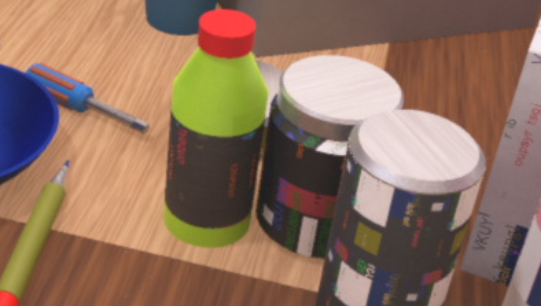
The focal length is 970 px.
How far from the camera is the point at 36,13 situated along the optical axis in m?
0.776

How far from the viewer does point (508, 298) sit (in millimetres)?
534

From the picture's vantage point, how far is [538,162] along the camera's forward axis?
0.531 meters

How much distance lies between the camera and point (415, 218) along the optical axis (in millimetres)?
459

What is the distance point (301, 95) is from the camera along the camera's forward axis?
0.534 m

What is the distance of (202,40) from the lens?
1.687 ft

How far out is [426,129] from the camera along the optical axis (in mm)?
484

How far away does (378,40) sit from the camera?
795 mm

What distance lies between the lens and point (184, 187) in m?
0.555
